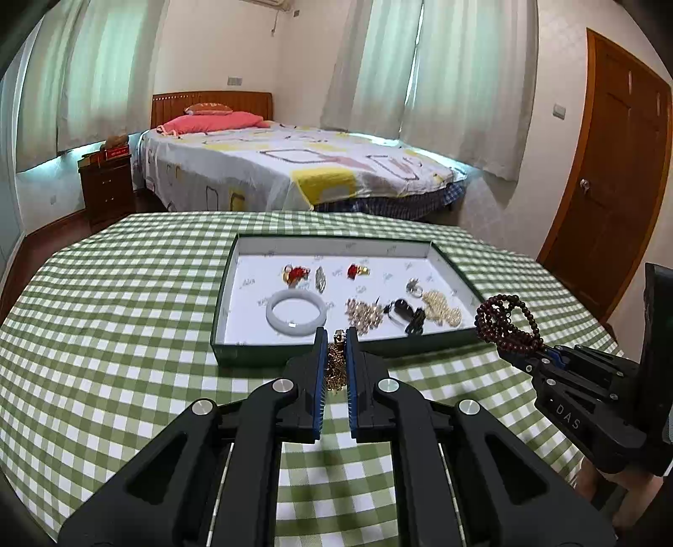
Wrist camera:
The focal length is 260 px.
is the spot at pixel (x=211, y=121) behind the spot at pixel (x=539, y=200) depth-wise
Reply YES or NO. YES
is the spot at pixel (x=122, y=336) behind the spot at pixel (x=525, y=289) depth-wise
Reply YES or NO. NO
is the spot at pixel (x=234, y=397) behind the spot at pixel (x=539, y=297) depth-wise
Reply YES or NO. NO
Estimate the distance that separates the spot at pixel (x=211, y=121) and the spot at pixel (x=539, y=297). 222.3 cm
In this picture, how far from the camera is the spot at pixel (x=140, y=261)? 32.3 cm
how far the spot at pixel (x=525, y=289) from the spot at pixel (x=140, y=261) 70.5 cm
